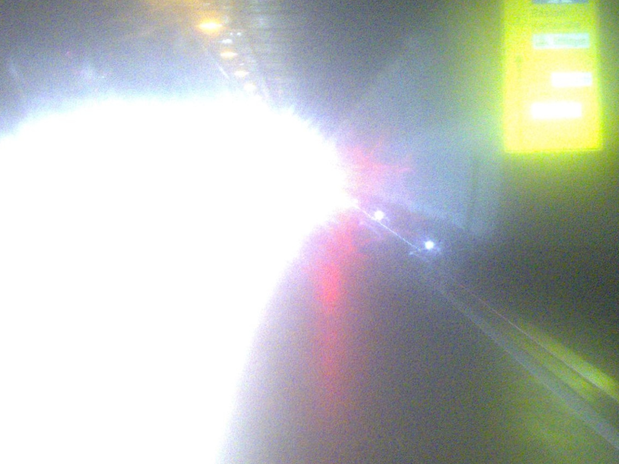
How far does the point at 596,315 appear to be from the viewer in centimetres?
3303

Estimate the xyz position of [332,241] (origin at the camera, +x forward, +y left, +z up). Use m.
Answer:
(31.73, -0.39, -0.16)

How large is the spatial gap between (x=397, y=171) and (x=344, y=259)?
250cm

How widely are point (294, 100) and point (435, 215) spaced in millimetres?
3232

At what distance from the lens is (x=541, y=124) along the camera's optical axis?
1301 inches

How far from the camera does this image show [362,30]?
109 feet

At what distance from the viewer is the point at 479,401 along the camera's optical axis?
109ft

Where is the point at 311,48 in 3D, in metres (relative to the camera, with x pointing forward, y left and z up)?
(33.32, -0.05, 3.23)

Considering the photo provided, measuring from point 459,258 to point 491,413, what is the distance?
9.08ft

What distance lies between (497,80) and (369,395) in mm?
5960

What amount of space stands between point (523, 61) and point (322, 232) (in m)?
4.83

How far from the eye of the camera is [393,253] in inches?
1311

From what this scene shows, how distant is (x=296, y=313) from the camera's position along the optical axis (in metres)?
31.8

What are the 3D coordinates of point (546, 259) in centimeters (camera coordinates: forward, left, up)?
(3318, -418, -48)

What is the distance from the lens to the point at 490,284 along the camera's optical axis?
3327 centimetres

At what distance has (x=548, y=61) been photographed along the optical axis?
108 feet

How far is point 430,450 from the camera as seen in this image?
109 ft

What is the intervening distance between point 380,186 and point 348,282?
178 centimetres
